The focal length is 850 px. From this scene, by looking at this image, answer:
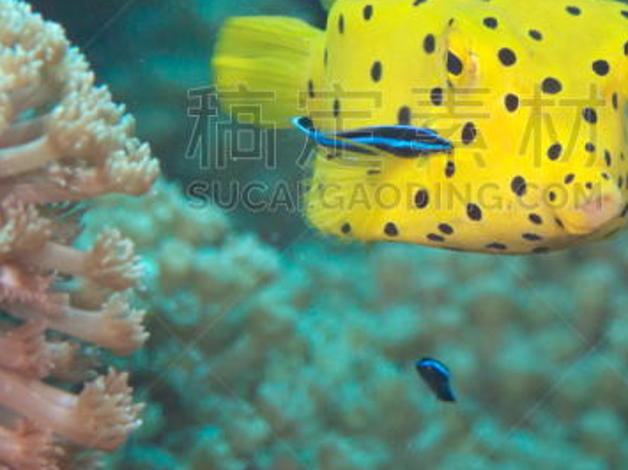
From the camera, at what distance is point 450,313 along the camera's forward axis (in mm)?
4134

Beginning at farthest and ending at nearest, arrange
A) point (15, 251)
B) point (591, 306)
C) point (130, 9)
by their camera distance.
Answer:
point (130, 9), point (591, 306), point (15, 251)

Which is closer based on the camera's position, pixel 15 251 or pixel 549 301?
pixel 15 251

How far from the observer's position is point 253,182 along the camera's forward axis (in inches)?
217

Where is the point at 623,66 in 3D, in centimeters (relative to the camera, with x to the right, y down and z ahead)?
(101, -55, 266)

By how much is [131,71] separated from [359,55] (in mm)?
2844

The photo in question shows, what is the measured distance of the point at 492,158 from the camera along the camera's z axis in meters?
2.69

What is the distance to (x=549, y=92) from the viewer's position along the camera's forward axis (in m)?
2.62

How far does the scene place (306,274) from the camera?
14.2 feet

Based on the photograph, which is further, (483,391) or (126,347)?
(483,391)

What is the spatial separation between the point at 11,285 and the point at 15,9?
83 cm

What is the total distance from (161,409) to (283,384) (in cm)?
51

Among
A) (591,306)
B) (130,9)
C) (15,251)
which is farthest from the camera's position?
(130,9)

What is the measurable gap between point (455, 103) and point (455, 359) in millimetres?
1642

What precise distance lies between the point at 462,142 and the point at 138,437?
1701 mm

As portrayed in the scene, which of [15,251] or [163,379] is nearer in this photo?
[15,251]

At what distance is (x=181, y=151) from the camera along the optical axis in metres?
5.55

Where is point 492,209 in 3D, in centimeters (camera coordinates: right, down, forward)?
(57, -8, 268)

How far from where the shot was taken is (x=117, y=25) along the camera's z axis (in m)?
5.82

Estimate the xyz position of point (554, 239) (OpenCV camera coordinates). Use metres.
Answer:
(0.78, 0.01, 2.71)

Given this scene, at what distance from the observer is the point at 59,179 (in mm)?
2520

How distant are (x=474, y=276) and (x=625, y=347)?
783 millimetres

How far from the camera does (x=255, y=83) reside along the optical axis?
12.8ft
